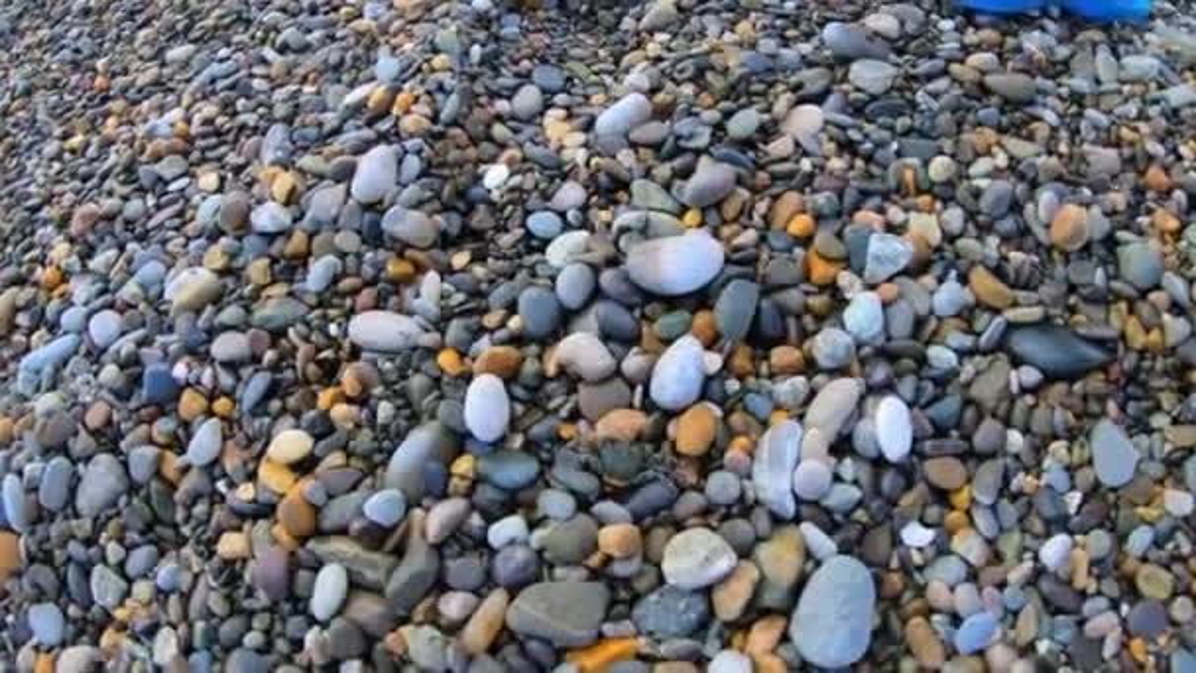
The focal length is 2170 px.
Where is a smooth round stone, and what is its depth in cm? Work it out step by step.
Position in the image: (675, 264)
Edges: (628, 272), (724, 254)
Size in the image = √((724 − 628)² + (272 − 254)²) = 98 px
Actual size ≈ 6.3 cm
Distance from the camera = focal length × actual size / size in the image = 2170 × 6.3 / 98 = 139.5 cm
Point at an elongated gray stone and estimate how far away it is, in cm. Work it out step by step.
Position in the image: (1055, 351)
Edges: (1006, 339), (1110, 361)
Size in the image = √((1110 − 1006)² + (361 − 339)²) = 106 px
Actual size ≈ 6.9 cm
Distance from the camera = focal length × actual size / size in the image = 2170 × 6.9 / 106 = 141.3 cm
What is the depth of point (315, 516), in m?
1.360
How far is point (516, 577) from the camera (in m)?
1.320
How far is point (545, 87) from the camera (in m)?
1.586
